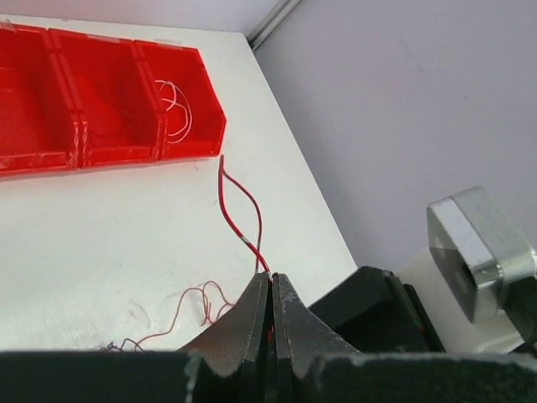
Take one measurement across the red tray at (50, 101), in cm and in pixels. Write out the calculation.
Real size: about 18.0 cm
Opposite edges: (80, 33), (92, 166)
Size in the image = sqrt((92 - 80)^2 + (166 - 33)^2) = 134 px
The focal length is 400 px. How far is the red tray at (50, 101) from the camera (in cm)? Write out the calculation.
Depth = focal length * real size / size in the image = 400 * 18.0 / 134 = 53.7 cm
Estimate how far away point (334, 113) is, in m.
0.87
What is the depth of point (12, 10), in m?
0.56
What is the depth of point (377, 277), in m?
0.19
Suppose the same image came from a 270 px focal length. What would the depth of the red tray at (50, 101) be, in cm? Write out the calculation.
Depth = focal length * real size / size in the image = 270 * 18.0 / 134 = 36.3 cm
